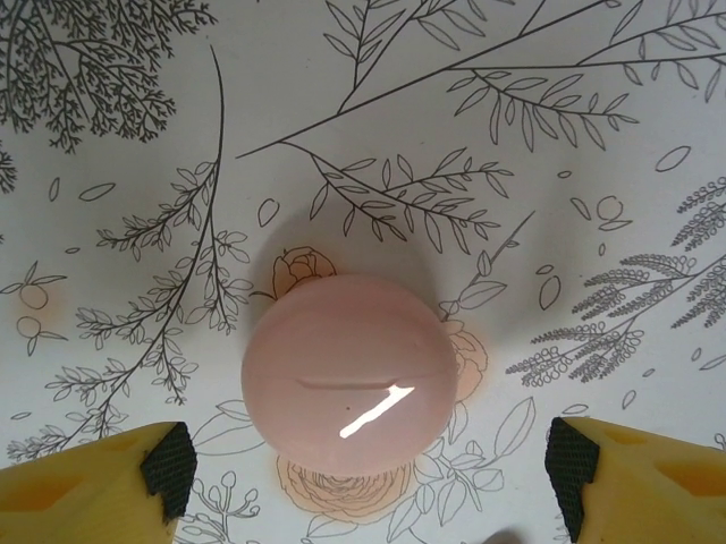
the pink round case width across	0.049 m
the pink round case z-depth	0.093 m
